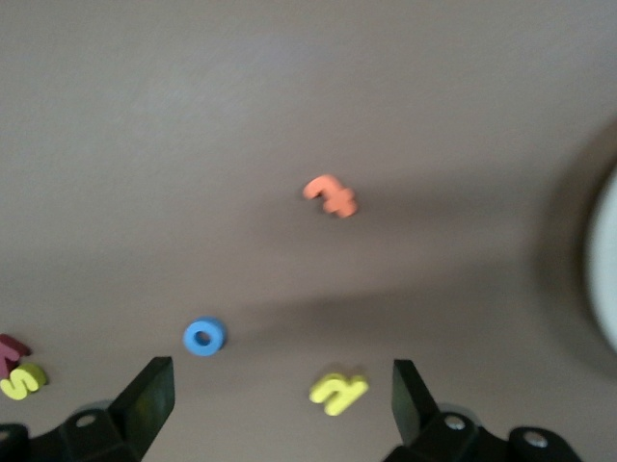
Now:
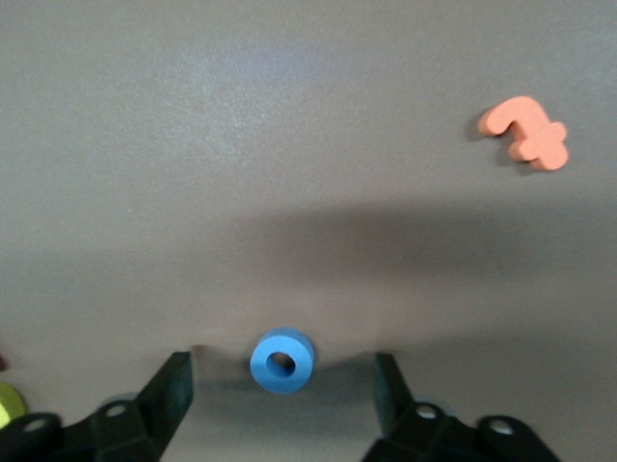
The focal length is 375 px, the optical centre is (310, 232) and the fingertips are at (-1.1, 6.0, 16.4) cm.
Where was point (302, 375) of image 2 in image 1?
[214, 343]
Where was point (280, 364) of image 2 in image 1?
[202, 338]
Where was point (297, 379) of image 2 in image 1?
[213, 346]
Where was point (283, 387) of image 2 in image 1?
[204, 351]
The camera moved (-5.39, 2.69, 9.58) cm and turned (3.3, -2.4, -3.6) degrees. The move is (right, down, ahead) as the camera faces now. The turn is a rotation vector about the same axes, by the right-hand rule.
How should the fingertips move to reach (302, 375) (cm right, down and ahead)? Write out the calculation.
In image 1: (214, 343)
Lens distortion: small
With the camera's turn undone = (214, 343) rotated by (-3.3, 2.4, 3.6) degrees = (221, 360)
Parallax in x = 221 − 302 = -81 px
Pixels from centre = 221 − 310 = -89 px
Depth = (focal length × move right − pixels from centre × move ahead) / parallax = (375 × (-5.39) − (-89) × 9.58) / (-81) = (-2021.25 − (-852.62)) / (-81) = -1168.63 / (-81) = 14.4 cm
Right of the camera = (x − centre x) × depth / focal length = (302 − 310) × 14.4 / 375 = -0.3 cm
Down from the camera = (y − centre y) × depth / focal length = (375 − 232) × 14.4 / 375 = 5.5 cm
From the fingertips = (right, down, depth) − fingertips = (-0.3, 5.5, 14.4) − (-1.1, 6.0, 16.4) = (0.8, -0.5, -2.0) cm
Between the fingers? yes
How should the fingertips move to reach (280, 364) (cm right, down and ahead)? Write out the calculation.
In image 1: (202, 338)
Lens distortion: small
With the camera's turn undone = (202, 338) rotated by (-3.3, 2.4, 3.6) degrees = (210, 354)
Parallax in x = 210 − 280 = -70 px
Pixels from centre = 210 − 310 = -100 px
Depth = (focal length × move right − pixels from centre × move ahead) / parallax = (375 × (-5.39) − (-100) × 9.58) / (-70) = (-2021.25 − (-958)) / (-70) = -1063.25 / (-70) = 15.2 cm
Right of the camera = (x − centre x) × depth / focal length = (280 − 310) × 15.2 / 375 = -1.2 cm
Down from the camera = (y − centre y) × depth / focal length = (364 − 232) × 15.2 / 375 = 5.4 cm
From the fingertips = (right, down, depth) − fingertips = (-1.2, 5.4, 15.2) − (-1.1, 6.0, 16.4) = (-0.1, -0.6, -1.2) cm
Between the fingers? yes
